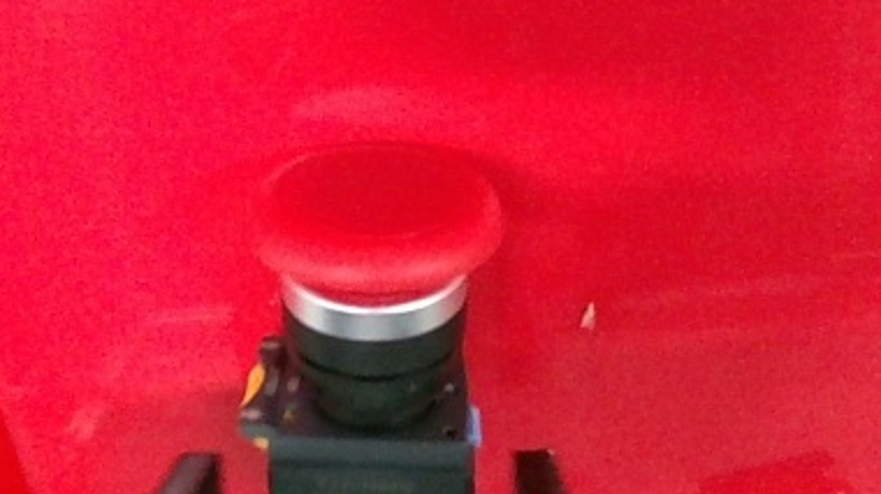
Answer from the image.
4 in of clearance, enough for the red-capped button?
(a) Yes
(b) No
a

